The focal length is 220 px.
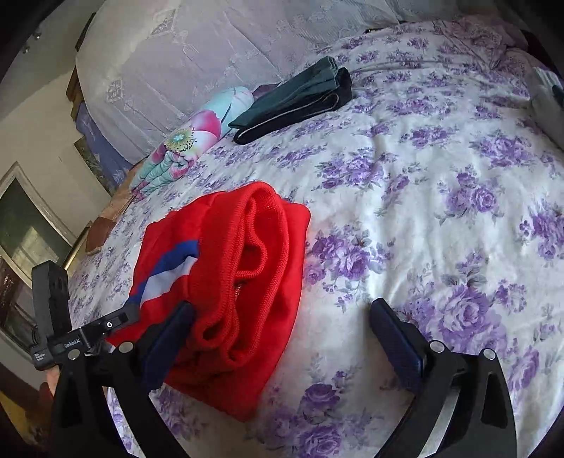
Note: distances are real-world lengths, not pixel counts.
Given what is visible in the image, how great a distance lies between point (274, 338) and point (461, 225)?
12.8 centimetres

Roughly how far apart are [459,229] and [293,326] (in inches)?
4.51

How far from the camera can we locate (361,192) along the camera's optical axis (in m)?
0.160

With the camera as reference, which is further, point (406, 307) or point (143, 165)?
point (143, 165)

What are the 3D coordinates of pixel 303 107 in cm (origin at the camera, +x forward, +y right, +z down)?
(34.6, 3.8, -24.6)

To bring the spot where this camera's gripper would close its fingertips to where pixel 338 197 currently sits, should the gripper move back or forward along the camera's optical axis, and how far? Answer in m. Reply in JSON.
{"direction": "forward", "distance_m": 0.038}

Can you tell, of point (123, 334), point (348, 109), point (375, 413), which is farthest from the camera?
point (348, 109)

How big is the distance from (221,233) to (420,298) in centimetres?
10.9

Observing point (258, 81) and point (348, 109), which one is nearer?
point (348, 109)

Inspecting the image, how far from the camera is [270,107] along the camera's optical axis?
14.81 inches

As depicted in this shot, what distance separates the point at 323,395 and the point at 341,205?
13.0 centimetres

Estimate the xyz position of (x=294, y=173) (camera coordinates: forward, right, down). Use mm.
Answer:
(225, 12, -72)

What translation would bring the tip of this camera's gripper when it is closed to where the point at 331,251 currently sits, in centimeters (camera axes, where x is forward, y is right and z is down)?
(0.7, 2.9, -3.0)

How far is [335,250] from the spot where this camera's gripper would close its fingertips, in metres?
0.044

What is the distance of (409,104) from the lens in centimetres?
22.5

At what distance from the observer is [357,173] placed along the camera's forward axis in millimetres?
178

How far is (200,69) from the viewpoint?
60.1 centimetres

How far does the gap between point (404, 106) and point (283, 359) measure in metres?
0.326

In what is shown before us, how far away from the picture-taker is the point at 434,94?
21.3 cm

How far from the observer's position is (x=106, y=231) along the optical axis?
62.7 cm

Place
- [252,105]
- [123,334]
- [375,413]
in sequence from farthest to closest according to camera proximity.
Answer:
1. [252,105]
2. [123,334]
3. [375,413]

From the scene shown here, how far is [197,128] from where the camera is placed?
19.57 inches

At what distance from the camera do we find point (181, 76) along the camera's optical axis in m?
0.625

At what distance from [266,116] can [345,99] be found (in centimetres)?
15.9

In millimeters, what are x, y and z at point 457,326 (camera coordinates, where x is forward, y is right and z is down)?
(70, 81, 40)

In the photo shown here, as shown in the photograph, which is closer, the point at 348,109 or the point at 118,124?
the point at 348,109

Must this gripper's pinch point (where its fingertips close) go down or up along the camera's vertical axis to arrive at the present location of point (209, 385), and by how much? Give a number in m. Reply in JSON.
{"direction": "down", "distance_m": 0.044}
